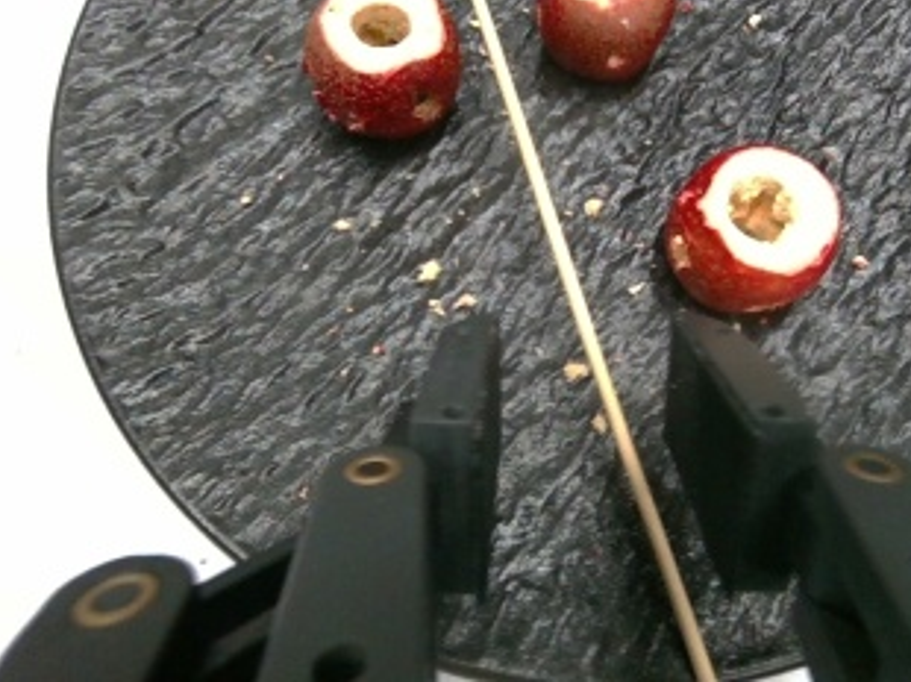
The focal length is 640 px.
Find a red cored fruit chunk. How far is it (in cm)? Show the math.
Position in the image: (380, 36)
Edge pixels: (304, 57), (459, 57)
Size in the image = 459 - 304 = 155 px
Physical size ~ 2.9 cm
Depth = focal length * physical size / size in the image = 640 * 2.9 / 155 = 12.0 cm
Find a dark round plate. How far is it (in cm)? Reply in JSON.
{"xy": [257, 324], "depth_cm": 11.8}
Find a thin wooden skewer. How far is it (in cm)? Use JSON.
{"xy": [695, 645], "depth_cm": 10.0}
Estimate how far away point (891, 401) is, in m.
0.119
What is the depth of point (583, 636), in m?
0.102
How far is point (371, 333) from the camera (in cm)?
12.2
